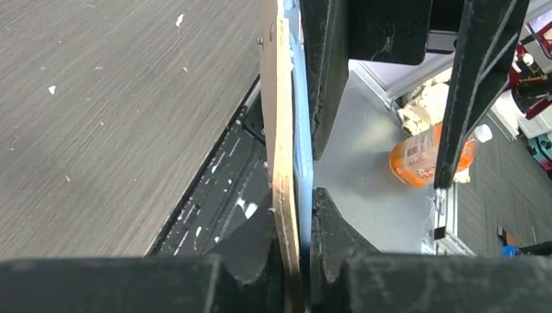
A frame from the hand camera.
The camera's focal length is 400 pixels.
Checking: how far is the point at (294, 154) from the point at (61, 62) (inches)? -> ~18.6 in
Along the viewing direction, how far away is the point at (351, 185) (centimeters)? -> ~73.1 cm
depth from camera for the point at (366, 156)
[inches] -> ~31.3 in
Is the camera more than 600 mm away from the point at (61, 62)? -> No
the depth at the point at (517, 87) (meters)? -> ~1.303 m
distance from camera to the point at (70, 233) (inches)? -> ~16.4 in
